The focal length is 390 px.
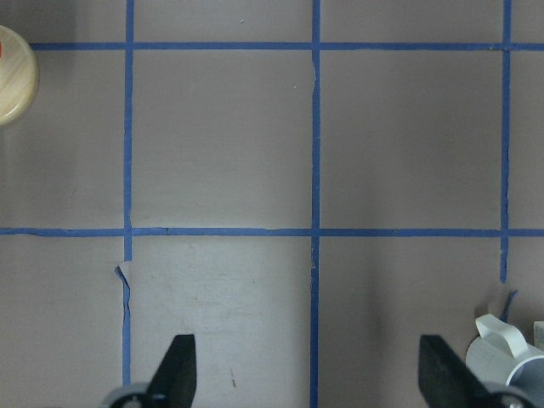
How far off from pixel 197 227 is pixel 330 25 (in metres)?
0.307

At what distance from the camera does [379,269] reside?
50.1cm

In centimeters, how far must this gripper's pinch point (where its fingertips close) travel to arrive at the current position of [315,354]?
36.8

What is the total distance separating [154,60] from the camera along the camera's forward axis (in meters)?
0.503

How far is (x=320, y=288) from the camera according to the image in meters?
0.502

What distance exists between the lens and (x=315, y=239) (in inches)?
19.77

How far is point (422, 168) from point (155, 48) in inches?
14.69

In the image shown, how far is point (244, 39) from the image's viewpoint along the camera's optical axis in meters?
0.502

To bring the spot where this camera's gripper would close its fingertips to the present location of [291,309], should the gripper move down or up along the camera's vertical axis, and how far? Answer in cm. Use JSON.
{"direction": "down", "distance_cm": 7.5}

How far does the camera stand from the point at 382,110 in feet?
1.645

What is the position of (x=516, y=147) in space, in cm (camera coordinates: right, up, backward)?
(30.8, 7.4, -50.0)

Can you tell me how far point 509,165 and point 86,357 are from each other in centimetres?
59.3

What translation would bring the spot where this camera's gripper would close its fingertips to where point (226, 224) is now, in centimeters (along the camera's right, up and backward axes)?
(-7.3, 3.3, -34.3)

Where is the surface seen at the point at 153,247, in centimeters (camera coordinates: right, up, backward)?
(-15.4, -5.4, -50.4)

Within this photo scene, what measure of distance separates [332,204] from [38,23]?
0.444 metres

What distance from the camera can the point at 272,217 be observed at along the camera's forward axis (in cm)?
50.3

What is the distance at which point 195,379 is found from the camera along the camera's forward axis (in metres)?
0.149

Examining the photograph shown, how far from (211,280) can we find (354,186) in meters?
0.218

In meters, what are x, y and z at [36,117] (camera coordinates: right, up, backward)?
(-0.305, 0.113, -0.504)

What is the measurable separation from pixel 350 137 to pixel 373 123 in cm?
3.4

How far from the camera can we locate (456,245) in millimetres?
501

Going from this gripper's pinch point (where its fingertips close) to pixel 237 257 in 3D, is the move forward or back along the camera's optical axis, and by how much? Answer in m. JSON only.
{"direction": "forward", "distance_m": 0.343}
